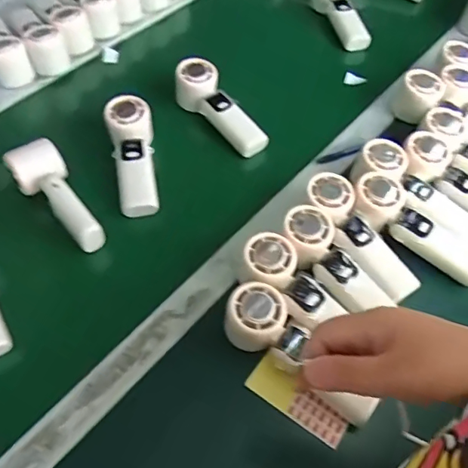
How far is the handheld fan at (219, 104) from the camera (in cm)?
67.4
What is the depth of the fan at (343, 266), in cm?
53.3
